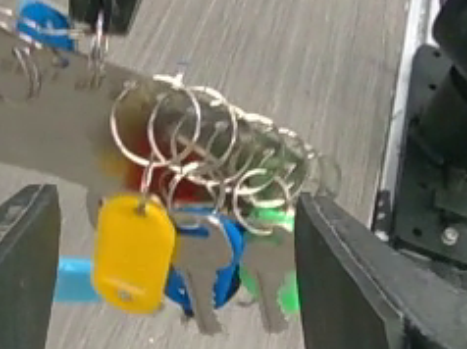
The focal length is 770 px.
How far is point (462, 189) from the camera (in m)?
0.52
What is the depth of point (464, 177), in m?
0.53
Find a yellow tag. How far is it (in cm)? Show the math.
Position in the image: (134, 249)
Edge pixels: (94, 250), (172, 257)
Size in the image = √((172 - 94)² + (257 - 250)²) = 78 px
Actual size ≈ 2.2 cm
Distance from the camera = focal length × actual size / size in the image = 770 × 2.2 / 78 = 21.7 cm
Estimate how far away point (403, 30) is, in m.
0.64
